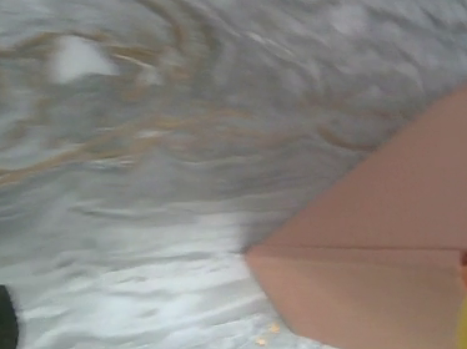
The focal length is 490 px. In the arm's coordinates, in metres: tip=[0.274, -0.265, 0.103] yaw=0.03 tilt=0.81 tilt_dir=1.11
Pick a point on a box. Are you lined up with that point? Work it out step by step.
Box: pixel (420, 212)
Spot straight below the gripper: (120, 294)
Offset right in the picture: about 0.066 m
Offset up in the picture: about 0.024 m
Picture right, in the arm's axes = (cos(yaw), sin(yaw)) = (cos(0.03), sin(0.03)) = (1.000, 0.030)
Picture up, in the arm's axes = (-sin(yaw), cos(yaw)) = (-0.030, 1.000)
Move = offset right * picture right + offset up * picture up = 0.066 * (1.000, 0.030) + 0.024 * (-0.030, 1.000) = (0.065, 0.026) m
New position = tip + move = (0.274, -0.265) + (0.065, 0.026) = (0.339, -0.239) m
Length of the move = sqrt(0.065^2 + 0.026^2) = 0.070 m
Lined up (within 0.02 m)? 0.070 >= 0.02, so no
